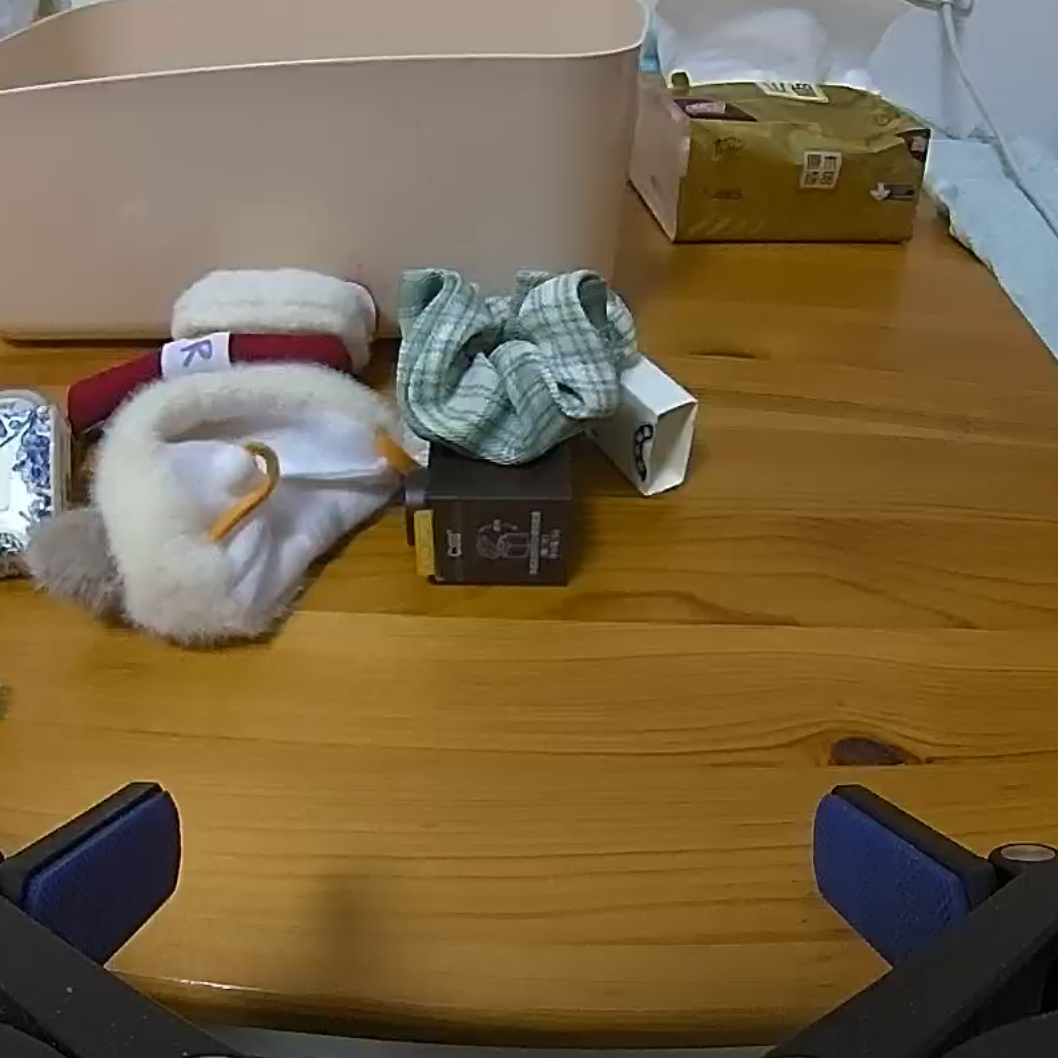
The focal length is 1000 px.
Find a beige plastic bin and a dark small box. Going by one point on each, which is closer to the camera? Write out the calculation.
Beige plastic bin: at (367, 128), depth ≈ 30.3 cm
Dark small box: at (478, 519), depth ≈ 26.2 cm
Compare the depths: 26.2 < 30.3
Answer: dark small box
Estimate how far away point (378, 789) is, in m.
0.23
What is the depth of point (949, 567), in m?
0.28
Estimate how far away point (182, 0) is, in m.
0.44
